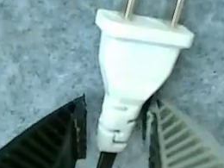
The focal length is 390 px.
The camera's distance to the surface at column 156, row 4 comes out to 10.2 cm.
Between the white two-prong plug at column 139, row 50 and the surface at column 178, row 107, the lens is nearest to the white two-prong plug at column 139, row 50.
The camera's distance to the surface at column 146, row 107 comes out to 12.2 cm.
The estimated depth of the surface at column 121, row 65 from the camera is 10.3 cm.
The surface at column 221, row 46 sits 11.0 cm from the camera.
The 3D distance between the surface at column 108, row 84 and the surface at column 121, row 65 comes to 0.8 cm.
